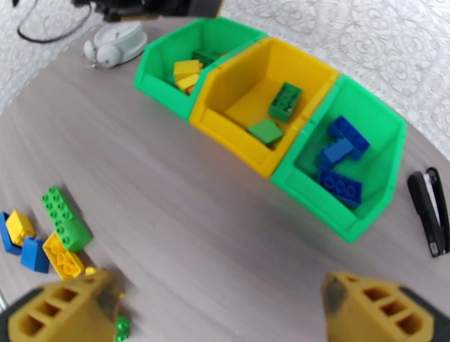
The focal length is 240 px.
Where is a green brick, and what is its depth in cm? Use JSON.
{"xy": [283, 104], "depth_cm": 31.2}
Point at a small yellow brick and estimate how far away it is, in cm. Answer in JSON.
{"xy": [185, 82], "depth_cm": 31.3}
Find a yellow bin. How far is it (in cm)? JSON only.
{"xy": [238, 93], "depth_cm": 32.4}
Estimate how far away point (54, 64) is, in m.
0.412
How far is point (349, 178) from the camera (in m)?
0.260
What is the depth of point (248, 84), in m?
0.331
